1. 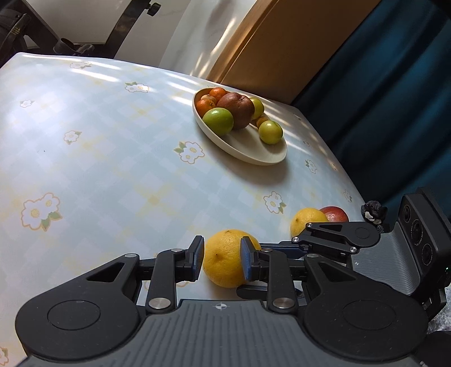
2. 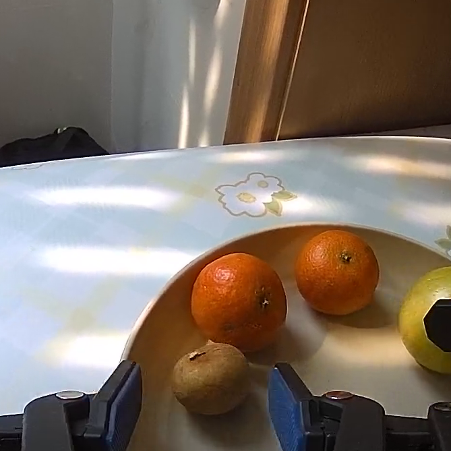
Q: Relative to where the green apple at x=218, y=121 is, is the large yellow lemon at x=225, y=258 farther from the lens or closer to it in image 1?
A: Closer.
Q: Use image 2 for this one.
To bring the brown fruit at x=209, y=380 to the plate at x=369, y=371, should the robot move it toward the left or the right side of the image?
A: Right.
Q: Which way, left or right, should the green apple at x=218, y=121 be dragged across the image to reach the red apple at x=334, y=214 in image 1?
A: Right.
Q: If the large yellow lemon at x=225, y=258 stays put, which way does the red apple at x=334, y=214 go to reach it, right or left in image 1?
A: Left.
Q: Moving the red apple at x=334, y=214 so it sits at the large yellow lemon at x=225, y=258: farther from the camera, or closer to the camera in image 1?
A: Closer.
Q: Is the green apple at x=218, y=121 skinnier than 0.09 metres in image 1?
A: Yes.
